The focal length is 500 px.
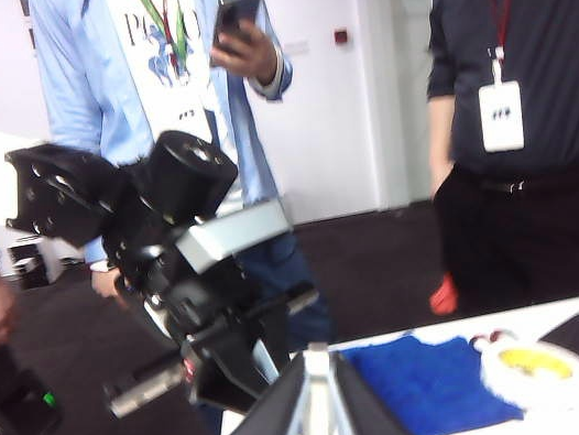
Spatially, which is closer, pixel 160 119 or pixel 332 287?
pixel 160 119

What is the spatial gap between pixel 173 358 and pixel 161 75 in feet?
2.608

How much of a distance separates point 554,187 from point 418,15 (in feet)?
11.500

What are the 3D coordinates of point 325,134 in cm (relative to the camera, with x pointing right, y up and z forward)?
(29.8, 68.4, 416.6)

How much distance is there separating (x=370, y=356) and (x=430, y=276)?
2255 millimetres

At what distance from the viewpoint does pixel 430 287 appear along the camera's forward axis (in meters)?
2.694

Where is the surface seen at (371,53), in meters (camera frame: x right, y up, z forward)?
(0.656, 1.308, 4.031)

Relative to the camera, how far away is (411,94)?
13.717 ft

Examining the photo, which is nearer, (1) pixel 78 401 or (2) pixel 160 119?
(2) pixel 160 119

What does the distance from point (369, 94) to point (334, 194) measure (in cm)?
87.3

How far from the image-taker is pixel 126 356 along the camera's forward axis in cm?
256.8

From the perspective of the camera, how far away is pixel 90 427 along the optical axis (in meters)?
2.035

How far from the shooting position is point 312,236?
3.935 m

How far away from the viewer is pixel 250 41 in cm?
78.5

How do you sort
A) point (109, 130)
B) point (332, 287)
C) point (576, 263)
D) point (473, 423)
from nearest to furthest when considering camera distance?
1. point (473, 423)
2. point (576, 263)
3. point (109, 130)
4. point (332, 287)

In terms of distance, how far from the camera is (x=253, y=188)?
3.673 feet

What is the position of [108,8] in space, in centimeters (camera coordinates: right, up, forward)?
(-33.5, 38.8, 96.2)

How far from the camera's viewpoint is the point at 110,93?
3.295 feet

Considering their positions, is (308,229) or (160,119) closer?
(160,119)

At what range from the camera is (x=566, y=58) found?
0.808 metres

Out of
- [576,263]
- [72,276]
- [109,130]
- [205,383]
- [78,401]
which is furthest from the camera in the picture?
[72,276]

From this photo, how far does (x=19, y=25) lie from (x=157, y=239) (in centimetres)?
373.7

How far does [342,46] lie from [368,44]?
0.206 metres
